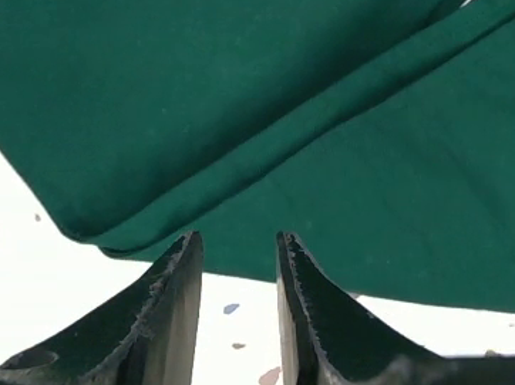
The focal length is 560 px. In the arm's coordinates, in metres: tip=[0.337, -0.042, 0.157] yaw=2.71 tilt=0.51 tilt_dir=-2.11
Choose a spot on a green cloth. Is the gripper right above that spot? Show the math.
Green cloth: pixel (191, 12)
Spot straight below the gripper: (233, 104)
Offset right in the picture ≈ -0.020 m
Offset up in the picture ≈ 0.046 m
Picture right, in the arm's axes = (cos(yaw), sin(yaw)) = (cos(2.71), sin(2.71)) = (-0.908, 0.418)
Picture up, in the arm's axes = (-sin(yaw), cos(yaw)) = (-0.418, -0.908)
Move = offset right × picture right + offset up × picture up = -0.020 × (-0.908, 0.418) + 0.046 × (-0.418, -0.908) = (-0.001, -0.050) m
Goal = tip + move = (0.337, -0.042) + (-0.001, -0.050) = (0.336, -0.092) m
Distance to move = √((-0.001)² + (-0.050)²) = 0.050 m
Lined up (within 0.02 m)? 0.050 ≥ 0.02, so no
